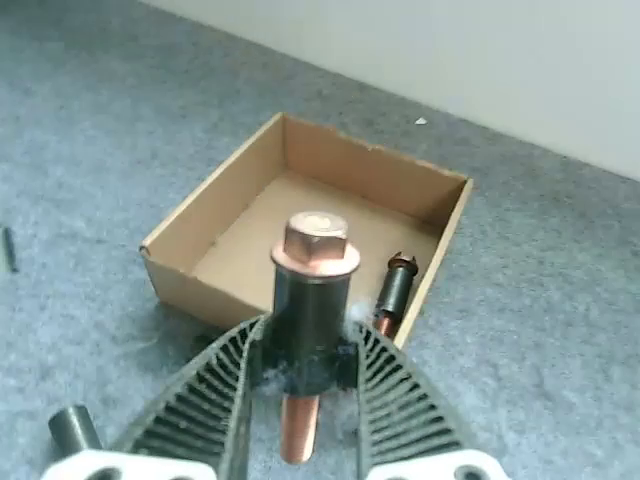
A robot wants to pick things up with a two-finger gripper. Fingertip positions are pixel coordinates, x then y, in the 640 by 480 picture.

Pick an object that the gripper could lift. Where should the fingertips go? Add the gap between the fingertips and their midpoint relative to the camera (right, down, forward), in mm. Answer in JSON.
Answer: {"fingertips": [[399, 300], [432, 319]], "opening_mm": 22, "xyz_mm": [49, 41, 264]}

